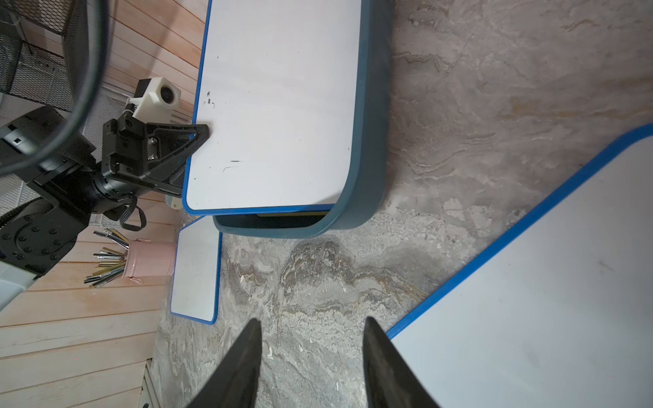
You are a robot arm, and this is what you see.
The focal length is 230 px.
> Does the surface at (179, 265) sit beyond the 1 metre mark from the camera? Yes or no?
no
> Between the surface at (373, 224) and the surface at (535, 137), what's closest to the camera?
the surface at (535, 137)
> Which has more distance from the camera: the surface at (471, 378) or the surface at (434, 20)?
the surface at (434, 20)
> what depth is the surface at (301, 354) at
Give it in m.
~0.255 metres
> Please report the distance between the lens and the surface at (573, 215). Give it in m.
~0.124 metres
